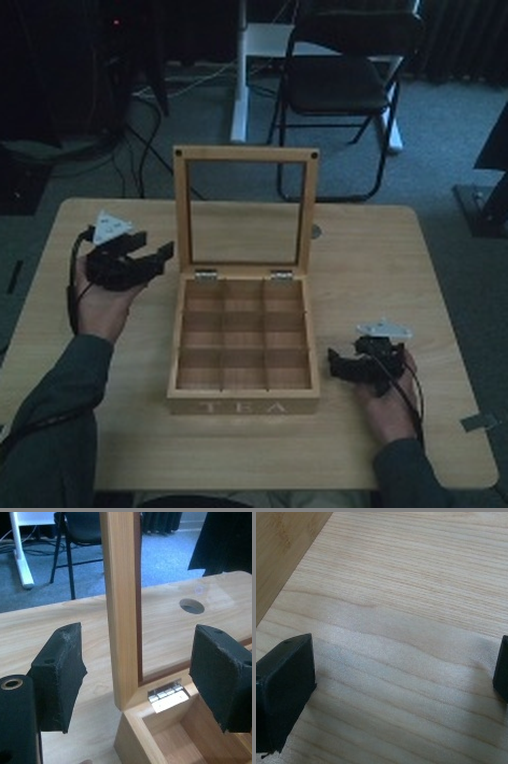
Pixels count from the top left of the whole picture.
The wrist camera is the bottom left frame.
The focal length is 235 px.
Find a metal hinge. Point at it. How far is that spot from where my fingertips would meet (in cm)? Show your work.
Where the fingertips would meet: pixel (136, 650), depth: about 11.4 cm
Metal hinge: pixel (165, 694), depth: about 21.7 cm
Forward = object depth - fingertip depth = 21.7 - 11.4 = 10.3 cm
Right of the fingertips: about 3.6 cm
Down from the fingertips: about 4.8 cm
Distance = sqrt(forward^2 + right^2 + down^2) = sqrt(10.3^2 + 3.6^2 + 4.8^2) = 11.9 cm
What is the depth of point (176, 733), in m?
0.26
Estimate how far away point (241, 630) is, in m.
0.26
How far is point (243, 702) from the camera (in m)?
0.07
